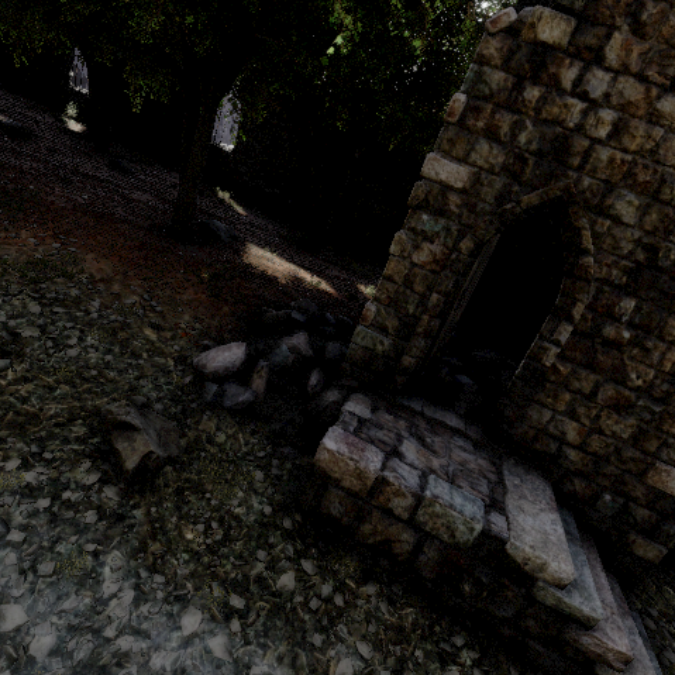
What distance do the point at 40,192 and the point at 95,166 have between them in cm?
544

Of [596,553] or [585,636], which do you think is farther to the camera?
[596,553]

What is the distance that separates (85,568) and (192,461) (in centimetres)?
187

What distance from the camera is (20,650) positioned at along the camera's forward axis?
406 centimetres

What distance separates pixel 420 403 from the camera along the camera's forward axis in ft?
26.5

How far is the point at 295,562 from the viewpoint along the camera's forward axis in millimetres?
5770

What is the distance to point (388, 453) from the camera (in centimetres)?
637

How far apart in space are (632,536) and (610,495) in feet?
2.48

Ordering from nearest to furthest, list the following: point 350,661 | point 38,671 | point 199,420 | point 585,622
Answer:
point 38,671, point 350,661, point 585,622, point 199,420

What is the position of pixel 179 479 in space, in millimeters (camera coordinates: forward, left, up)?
(6091, 2158, -1945)

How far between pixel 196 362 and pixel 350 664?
503 cm

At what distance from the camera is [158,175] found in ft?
59.7

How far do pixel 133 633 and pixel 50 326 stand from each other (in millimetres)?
5067

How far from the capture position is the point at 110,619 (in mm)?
4528

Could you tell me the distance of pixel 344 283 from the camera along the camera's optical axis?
1463cm

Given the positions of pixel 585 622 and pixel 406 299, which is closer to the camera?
pixel 585 622

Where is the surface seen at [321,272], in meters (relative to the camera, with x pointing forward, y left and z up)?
(14.78, 0.52, 2.12)

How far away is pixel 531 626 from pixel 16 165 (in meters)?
14.5

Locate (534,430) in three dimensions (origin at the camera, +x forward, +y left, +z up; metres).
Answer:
(7.48, -3.25, -1.54)

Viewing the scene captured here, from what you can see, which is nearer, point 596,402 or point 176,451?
point 176,451

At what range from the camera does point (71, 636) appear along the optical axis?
4.31 meters

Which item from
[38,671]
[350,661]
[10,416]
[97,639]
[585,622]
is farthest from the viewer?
[10,416]

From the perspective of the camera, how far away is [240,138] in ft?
70.8
